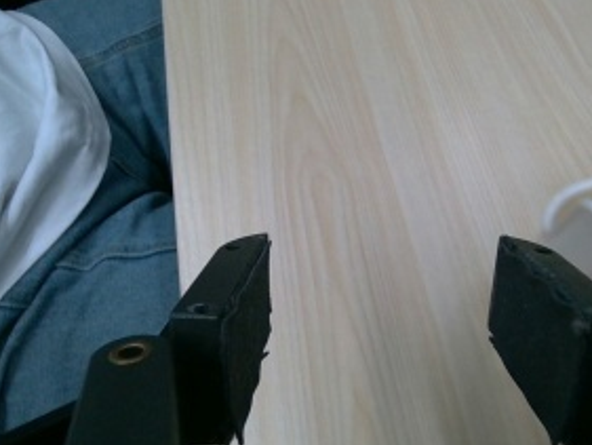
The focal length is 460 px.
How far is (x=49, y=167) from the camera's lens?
320 mm

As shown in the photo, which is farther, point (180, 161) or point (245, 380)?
point (180, 161)

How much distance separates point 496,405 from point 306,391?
76 millimetres

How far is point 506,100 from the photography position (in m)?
0.23

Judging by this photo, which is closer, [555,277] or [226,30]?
[555,277]

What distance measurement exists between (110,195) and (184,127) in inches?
5.47

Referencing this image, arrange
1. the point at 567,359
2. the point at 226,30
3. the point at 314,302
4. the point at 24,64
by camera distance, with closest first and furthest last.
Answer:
1. the point at 567,359
2. the point at 314,302
3. the point at 226,30
4. the point at 24,64

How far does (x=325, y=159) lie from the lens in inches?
9.11

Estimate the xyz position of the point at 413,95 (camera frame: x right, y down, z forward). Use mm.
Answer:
(64, -68, 243)

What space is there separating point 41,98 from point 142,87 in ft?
0.29

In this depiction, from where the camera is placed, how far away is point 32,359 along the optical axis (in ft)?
0.99

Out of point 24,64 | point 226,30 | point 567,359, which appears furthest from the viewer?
point 24,64

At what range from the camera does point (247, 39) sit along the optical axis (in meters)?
0.27

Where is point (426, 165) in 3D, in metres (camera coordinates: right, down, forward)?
(0.065, -0.028, 0.223)

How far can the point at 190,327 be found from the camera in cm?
7.1

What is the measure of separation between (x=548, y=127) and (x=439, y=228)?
8.3cm

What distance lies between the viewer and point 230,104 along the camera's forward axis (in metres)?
0.25

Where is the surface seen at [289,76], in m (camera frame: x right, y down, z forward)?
(-0.003, -0.080, 0.257)

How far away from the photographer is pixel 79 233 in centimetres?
33.0

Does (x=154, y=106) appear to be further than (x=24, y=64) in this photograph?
Yes

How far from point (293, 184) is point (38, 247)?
0.19 meters

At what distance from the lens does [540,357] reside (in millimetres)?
77

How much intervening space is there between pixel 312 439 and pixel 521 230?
130mm
